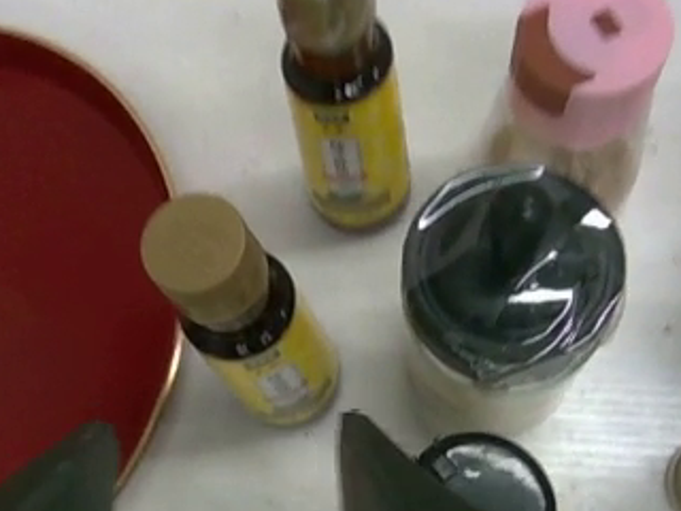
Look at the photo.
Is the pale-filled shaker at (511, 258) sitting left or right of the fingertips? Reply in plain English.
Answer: For the pale-filled shaker at (511, 258), it's right.
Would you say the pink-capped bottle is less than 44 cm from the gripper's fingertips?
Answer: Yes
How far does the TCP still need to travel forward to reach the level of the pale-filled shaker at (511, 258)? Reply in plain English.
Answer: 7.5 cm.
